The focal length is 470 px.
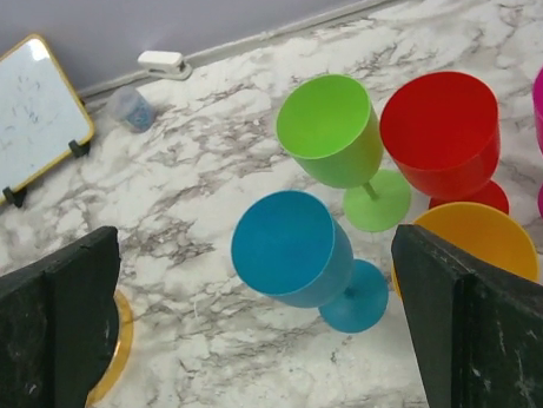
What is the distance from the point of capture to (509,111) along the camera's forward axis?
0.478m

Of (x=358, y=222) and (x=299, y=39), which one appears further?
(x=299, y=39)

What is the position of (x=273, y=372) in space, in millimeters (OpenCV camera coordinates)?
(3, 169, 477)

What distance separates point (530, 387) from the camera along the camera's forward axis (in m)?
0.074

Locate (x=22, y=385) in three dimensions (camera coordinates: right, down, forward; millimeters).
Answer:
(-49, 35, 93)

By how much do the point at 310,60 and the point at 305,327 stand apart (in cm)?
36.6

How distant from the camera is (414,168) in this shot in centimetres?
32.6

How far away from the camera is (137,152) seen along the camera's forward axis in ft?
2.387

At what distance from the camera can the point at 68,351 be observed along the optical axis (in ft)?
0.372

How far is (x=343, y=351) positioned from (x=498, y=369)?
38.8cm

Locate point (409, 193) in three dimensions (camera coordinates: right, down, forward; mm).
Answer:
(146, -11, 488)

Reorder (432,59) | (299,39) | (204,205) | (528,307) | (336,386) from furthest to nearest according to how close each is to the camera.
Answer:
(299,39), (204,205), (432,59), (336,386), (528,307)

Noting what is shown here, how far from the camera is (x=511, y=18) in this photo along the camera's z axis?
0.523m

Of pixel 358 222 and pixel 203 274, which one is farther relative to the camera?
pixel 203 274

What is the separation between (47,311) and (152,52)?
0.739 m

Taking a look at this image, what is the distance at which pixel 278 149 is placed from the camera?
600 mm

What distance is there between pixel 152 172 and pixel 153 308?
210 millimetres

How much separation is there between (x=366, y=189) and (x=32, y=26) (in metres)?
0.636

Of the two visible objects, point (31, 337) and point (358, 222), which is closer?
point (31, 337)

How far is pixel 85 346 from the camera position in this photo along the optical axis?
0.403ft

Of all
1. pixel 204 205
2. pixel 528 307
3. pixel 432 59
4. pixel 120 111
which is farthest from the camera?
pixel 120 111

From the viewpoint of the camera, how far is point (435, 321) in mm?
116

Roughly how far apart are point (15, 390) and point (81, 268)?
35 mm
